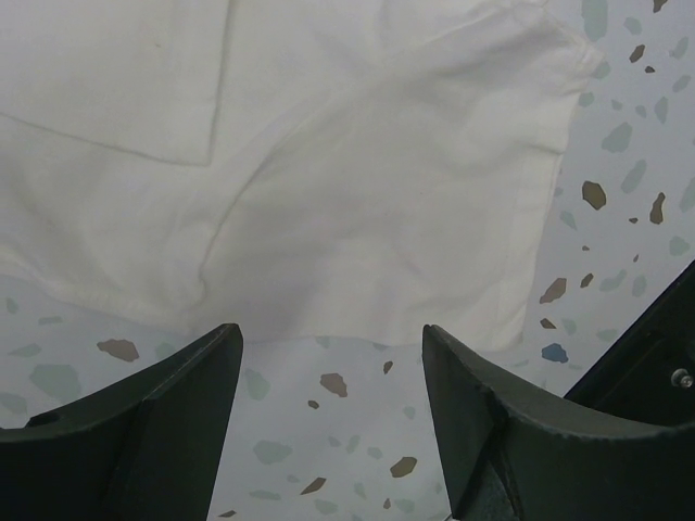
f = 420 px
(1) Find the difference in distance from the camera, the point at <232, 491> versus the point at <144, 241>. [inches]
Solution: 1.9 inches
(2) Find the difference in distance from the camera, the point at <354, 329> versus the point at <552, 399>. [inches]
Solution: 6.3 inches
(3) Find the difference in distance from the camera, the point at <379, 319> versus the point at <96, 274>. [inches]
Solution: 1.4 inches
